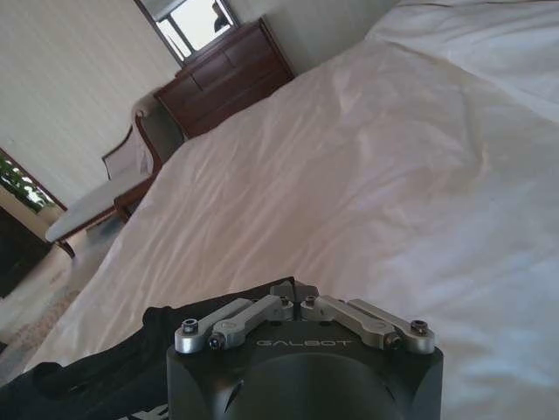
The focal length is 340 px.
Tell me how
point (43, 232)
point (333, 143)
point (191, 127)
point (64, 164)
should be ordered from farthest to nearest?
point (43, 232) → point (64, 164) → point (191, 127) → point (333, 143)

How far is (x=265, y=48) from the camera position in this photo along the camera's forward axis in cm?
274.1

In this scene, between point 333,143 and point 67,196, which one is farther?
point 67,196

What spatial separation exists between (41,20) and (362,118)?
354.5cm

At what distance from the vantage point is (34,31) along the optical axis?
3088mm

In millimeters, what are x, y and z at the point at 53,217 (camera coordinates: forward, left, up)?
(4889, 3195, -69)

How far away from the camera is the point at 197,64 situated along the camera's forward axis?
2.828 m

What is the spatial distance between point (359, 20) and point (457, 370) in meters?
3.317

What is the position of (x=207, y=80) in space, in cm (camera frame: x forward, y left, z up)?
(289.3, 57.7, 112.5)

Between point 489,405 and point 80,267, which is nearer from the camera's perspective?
point 489,405

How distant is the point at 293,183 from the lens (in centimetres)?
73.8

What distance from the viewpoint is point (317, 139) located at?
849 mm

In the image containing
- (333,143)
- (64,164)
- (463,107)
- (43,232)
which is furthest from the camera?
(43,232)

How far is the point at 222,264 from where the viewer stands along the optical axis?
0.657 meters

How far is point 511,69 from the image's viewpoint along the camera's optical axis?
55.0cm

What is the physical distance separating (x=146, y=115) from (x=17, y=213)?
278.9 centimetres

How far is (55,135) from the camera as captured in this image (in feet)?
11.833

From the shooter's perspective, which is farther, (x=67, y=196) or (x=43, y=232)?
(x=43, y=232)

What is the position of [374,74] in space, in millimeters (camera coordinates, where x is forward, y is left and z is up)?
(936, -272, 379)

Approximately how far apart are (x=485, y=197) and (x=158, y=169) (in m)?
2.925

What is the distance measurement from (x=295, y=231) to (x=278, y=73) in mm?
2528

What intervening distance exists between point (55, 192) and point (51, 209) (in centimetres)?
113.9

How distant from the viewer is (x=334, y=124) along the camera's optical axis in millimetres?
867
